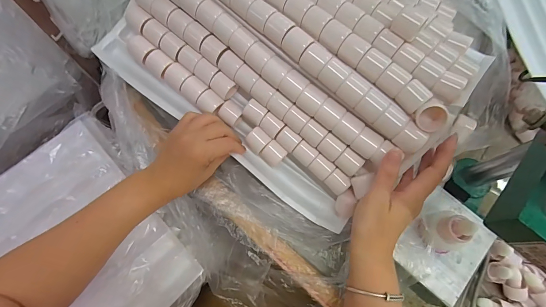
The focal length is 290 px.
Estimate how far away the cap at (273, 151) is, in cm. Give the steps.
Edges: (280, 145), (265, 162)
Actual span ≈ 3.0 cm
Span in pixels = √((280 − 265)² + (162 − 145)²) = 23 px
Depth = focal length × actual span ÷ span in pixels = 290 × 3.0 ÷ 23 = 37.8 cm
